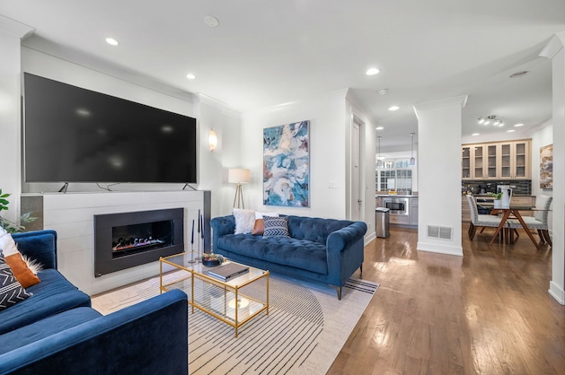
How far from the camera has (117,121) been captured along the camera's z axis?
2.94 meters

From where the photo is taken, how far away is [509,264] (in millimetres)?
3535

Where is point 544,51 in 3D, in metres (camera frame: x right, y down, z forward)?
(2.86, -1.49, 2.59)

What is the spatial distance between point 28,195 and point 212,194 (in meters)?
2.25

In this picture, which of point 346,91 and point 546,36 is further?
point 346,91

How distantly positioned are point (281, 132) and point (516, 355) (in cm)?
378

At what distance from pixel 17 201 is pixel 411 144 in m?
9.25

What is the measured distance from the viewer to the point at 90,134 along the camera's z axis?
8.96 feet

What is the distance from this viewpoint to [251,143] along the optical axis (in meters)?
4.70

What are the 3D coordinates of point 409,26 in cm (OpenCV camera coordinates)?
(118, -150, 222)

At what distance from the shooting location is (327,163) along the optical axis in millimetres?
3873

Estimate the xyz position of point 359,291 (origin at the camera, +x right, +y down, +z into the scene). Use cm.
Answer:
(88, 118, 271)

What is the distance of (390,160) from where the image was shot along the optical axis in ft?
30.7

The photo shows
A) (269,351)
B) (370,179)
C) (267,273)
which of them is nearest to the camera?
(269,351)

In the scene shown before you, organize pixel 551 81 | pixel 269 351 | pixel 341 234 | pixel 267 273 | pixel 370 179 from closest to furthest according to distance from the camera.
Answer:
pixel 269 351
pixel 267 273
pixel 341 234
pixel 551 81
pixel 370 179

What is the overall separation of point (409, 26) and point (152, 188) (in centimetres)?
368

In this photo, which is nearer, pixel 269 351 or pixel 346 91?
pixel 269 351

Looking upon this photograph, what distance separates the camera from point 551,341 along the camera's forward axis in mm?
1829

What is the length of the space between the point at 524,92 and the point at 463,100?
2.84 ft

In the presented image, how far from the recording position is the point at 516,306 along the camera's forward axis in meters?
2.34

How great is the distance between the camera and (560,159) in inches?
96.9

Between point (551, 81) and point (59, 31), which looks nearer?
point (59, 31)

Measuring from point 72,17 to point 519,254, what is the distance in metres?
6.74
